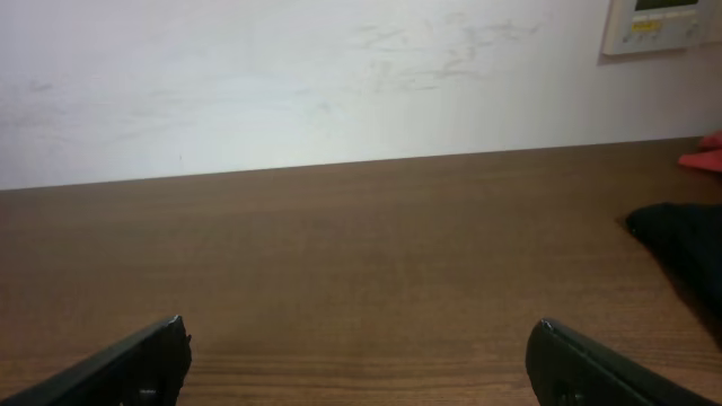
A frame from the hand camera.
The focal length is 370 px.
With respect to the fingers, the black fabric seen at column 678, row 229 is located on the right.
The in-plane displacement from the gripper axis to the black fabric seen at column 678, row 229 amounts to 31 centimeters to the right and 10 centimeters down.
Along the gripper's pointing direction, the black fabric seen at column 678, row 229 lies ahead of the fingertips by 24 centimeters.
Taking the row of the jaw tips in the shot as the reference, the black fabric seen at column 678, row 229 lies above it.
